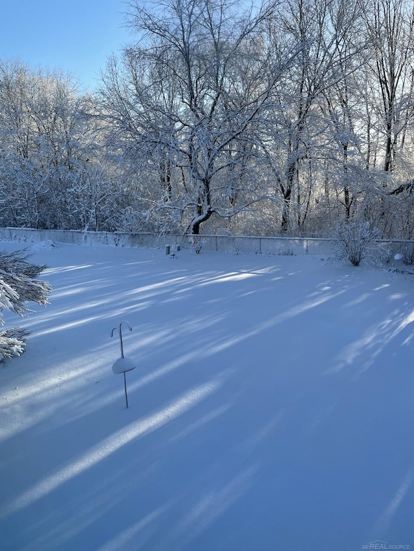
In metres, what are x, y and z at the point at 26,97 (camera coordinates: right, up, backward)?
(-11.85, 11.66, -24.14)

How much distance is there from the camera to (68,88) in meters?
25.3

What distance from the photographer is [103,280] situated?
971cm

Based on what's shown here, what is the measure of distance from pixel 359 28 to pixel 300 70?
4543mm

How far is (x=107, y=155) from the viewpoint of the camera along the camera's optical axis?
1491cm

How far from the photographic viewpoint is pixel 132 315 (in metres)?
6.55

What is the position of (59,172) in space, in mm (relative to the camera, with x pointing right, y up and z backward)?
(-8861, 6166, -22078)

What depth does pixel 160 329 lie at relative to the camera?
579cm

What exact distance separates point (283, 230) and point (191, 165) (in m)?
5.33

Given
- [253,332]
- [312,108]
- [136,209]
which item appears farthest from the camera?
[136,209]

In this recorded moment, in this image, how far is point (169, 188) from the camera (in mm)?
18641

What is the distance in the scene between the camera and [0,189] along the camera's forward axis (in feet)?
73.1

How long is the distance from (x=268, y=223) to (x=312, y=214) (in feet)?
9.14

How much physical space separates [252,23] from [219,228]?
821 cm

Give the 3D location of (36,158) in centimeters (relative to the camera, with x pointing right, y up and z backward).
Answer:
(-1076, 739, -2325)

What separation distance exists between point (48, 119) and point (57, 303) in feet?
67.4

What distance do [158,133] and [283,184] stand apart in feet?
19.2

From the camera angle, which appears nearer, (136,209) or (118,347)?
(118,347)

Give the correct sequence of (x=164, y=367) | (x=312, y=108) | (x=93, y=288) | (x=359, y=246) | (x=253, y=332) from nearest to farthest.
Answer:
(x=164, y=367)
(x=253, y=332)
(x=93, y=288)
(x=359, y=246)
(x=312, y=108)

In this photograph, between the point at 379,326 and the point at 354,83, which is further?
the point at 354,83

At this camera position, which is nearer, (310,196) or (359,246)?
(359,246)

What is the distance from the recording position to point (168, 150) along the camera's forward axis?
13.8 m

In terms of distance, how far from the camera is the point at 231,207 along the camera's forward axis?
50.9ft
